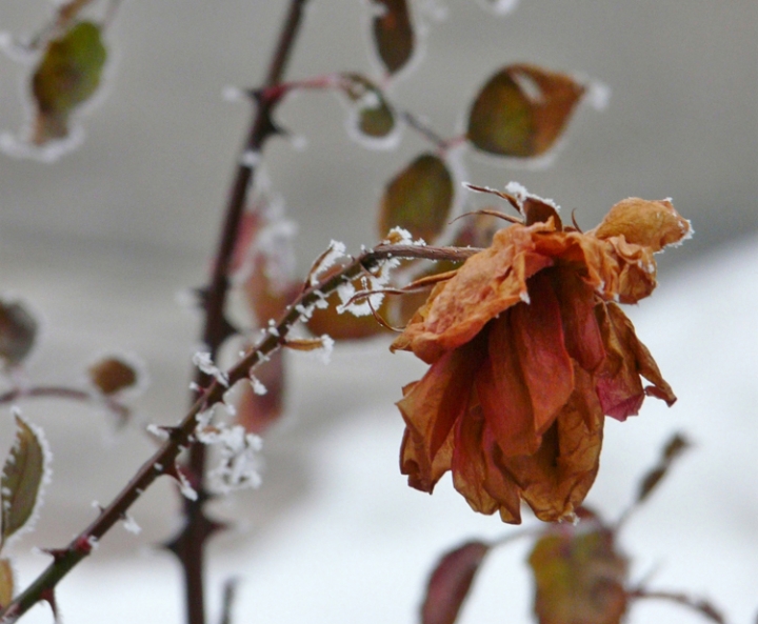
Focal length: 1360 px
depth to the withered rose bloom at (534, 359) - 22.3 cm.
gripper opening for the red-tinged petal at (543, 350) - 1.2 cm.
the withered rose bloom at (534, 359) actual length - 5.7 cm.
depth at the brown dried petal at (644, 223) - 23.1 cm.
